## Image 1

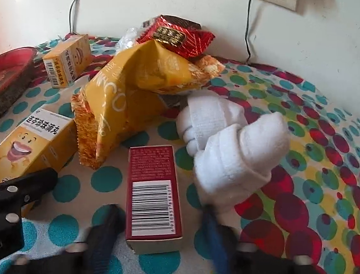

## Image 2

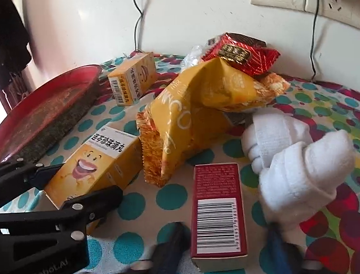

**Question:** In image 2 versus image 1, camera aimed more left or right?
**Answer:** Left.

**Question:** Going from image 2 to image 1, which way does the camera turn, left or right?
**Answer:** Right.

